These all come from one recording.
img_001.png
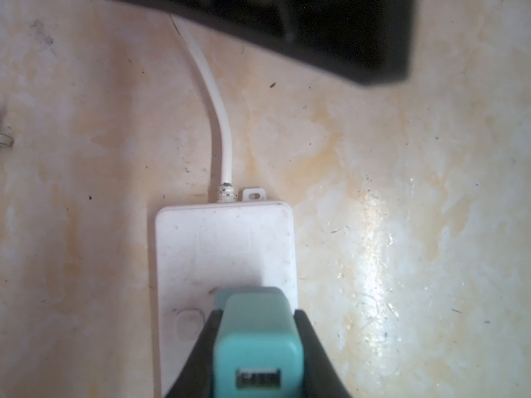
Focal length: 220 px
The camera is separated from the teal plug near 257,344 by six centimetres.
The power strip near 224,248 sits twelve centimetres from the camera.
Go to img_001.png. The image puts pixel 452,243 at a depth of sixteen centimetres.
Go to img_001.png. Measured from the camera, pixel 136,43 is fifteen centimetres away.
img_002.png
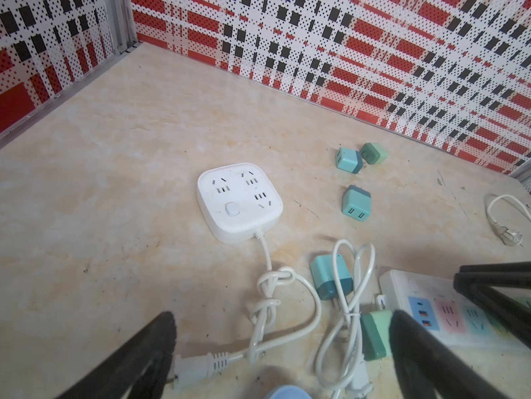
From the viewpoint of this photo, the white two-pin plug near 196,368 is nineteen centimetres away.
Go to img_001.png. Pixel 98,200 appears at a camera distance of fifteen centimetres.
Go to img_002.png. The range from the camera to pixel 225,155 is thirty-seven centimetres.
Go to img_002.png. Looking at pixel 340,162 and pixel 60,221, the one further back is pixel 340,162.
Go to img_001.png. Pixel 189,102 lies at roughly fifteen centimetres from the camera.
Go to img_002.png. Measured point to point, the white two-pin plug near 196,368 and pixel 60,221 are twenty centimetres apart.
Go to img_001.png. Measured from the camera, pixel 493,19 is sixteen centimetres away.
